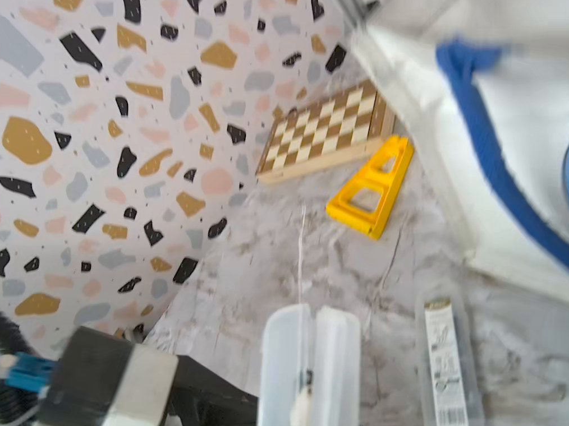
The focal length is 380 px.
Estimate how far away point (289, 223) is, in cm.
56.7
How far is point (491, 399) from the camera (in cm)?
29.9
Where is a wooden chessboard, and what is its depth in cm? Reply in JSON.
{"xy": [339, 129], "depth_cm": 55.0}
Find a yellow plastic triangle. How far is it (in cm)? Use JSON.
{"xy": [372, 178], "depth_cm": 48.5}
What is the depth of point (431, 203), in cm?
42.5
